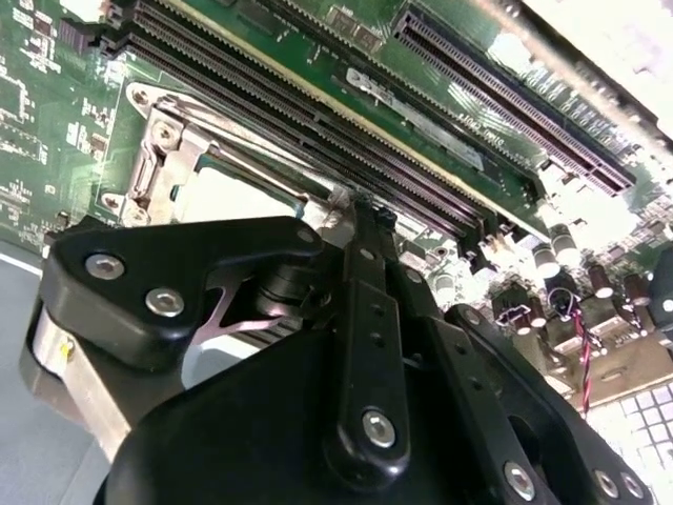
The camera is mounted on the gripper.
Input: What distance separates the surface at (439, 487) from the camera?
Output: Approx. 2.6 inches.
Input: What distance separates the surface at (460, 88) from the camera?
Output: Approx. 4.9 inches.
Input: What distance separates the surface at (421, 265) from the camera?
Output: Approx. 6.8 inches.
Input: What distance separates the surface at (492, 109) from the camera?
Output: Approx. 5.0 inches.
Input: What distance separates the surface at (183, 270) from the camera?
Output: Approx. 3.2 inches.
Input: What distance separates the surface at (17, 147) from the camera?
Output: Approx. 6.4 inches.
